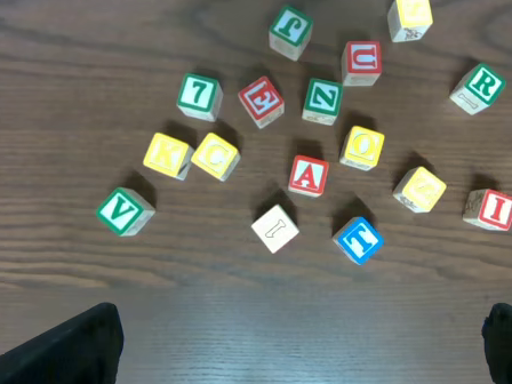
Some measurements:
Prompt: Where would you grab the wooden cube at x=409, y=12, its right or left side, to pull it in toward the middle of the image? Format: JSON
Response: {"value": "left"}

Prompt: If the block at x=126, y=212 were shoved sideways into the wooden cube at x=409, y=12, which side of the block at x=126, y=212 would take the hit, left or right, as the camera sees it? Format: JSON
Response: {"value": "right"}

